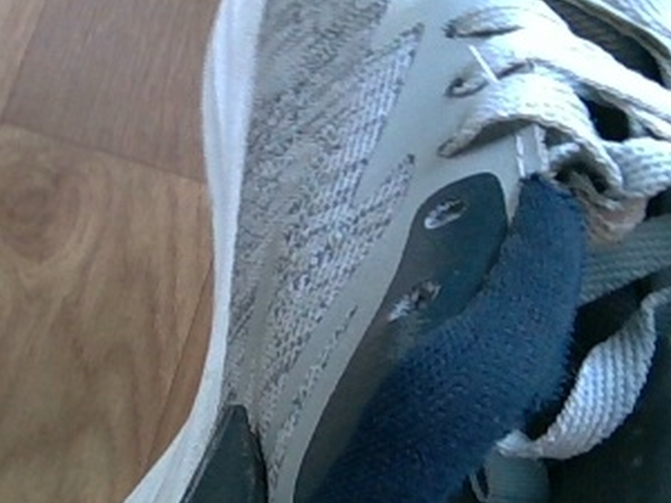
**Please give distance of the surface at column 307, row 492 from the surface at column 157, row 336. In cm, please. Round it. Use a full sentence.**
Taking depth into account, the surface at column 307, row 492 and the surface at column 157, row 336 are 28 centimeters apart.

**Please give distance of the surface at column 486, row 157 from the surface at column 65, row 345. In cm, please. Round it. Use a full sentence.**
Taking depth into account, the surface at column 486, row 157 and the surface at column 65, row 345 are 28 centimeters apart.

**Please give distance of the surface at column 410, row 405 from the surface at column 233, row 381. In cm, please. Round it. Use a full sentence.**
Taking depth into account, the surface at column 410, row 405 and the surface at column 233, row 381 are 3 centimeters apart.

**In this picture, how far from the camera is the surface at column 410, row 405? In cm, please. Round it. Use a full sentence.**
From the lens, the surface at column 410, row 405 is about 7 centimeters away.

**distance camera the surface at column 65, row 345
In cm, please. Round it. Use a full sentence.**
As far as I can tell, the surface at column 65, row 345 is 35 centimeters from the camera.

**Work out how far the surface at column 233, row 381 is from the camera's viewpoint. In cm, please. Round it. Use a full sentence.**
Along the camera's viewing axis, the surface at column 233, row 381 is 10 centimeters out.

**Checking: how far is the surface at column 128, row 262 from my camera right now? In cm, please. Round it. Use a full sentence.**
From the viewpoint of this photo, the surface at column 128, row 262 is 36 centimeters away.

